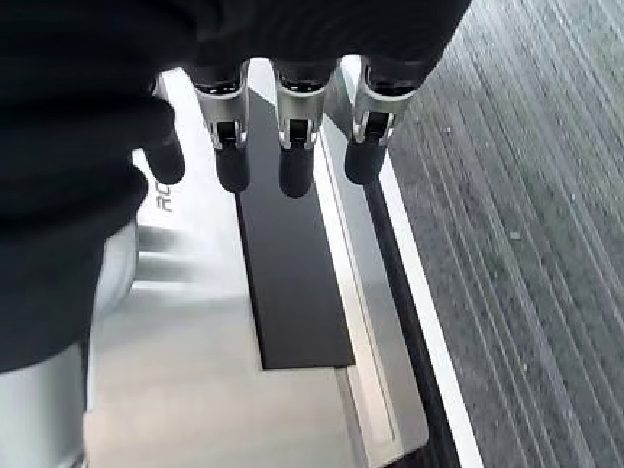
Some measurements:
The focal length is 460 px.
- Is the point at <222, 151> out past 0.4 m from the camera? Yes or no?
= No
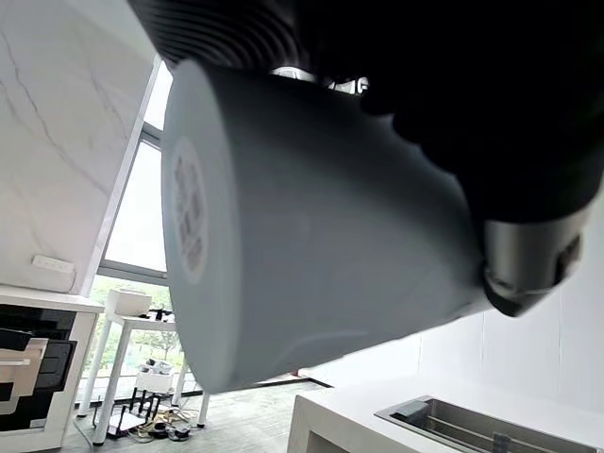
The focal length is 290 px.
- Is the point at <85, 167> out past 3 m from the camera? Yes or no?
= No
